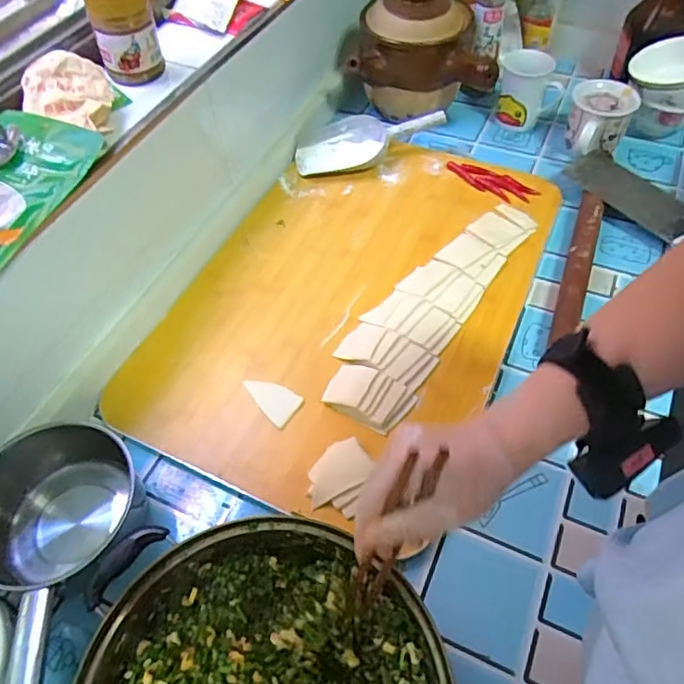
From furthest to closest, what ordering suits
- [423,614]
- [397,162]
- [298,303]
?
[397,162], [298,303], [423,614]

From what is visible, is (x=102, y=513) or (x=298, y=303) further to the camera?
(x=298, y=303)

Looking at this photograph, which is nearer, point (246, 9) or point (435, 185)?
point (246, 9)

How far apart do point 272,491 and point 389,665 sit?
0.609ft

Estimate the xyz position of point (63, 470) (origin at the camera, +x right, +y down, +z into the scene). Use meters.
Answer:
(-0.278, 0.128, 0.561)

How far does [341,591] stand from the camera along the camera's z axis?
455mm

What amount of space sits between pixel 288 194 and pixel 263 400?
1.096 ft

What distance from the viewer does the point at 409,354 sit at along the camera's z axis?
2.075ft

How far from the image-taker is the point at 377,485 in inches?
13.70

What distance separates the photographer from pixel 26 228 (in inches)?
18.89

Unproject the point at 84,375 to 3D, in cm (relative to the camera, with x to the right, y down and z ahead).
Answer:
(-27.5, 3.6, 60.0)

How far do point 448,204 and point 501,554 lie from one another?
47.5 cm

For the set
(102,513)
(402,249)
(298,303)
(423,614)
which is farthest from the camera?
(402,249)

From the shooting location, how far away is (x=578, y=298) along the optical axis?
659mm

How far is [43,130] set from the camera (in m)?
0.534

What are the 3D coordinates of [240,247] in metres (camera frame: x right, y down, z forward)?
(-0.131, -0.122, 0.726)

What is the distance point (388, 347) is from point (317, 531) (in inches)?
9.28

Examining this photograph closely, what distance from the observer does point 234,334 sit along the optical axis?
65.6cm

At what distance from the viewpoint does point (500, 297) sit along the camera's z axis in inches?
26.81

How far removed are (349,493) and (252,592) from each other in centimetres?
12.3

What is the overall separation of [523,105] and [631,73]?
0.161 meters

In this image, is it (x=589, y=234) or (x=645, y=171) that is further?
(x=645, y=171)

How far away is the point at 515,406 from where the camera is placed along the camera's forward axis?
1.187 feet
